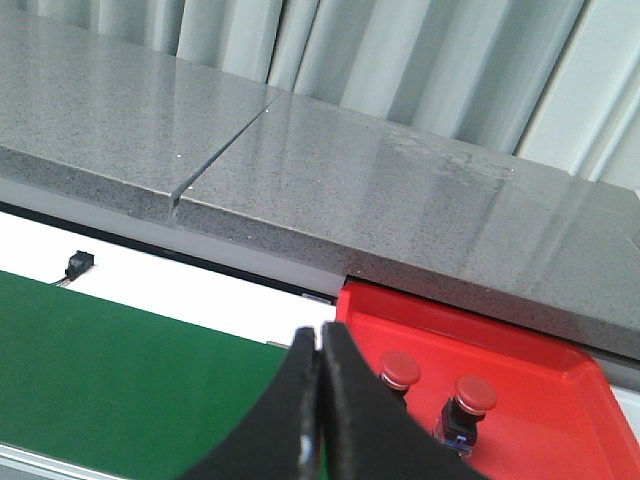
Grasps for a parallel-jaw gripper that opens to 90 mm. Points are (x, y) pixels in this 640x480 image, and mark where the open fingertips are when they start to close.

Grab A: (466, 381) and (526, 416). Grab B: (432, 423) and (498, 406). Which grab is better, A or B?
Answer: B

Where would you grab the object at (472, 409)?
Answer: [[435, 395], [496, 433]]

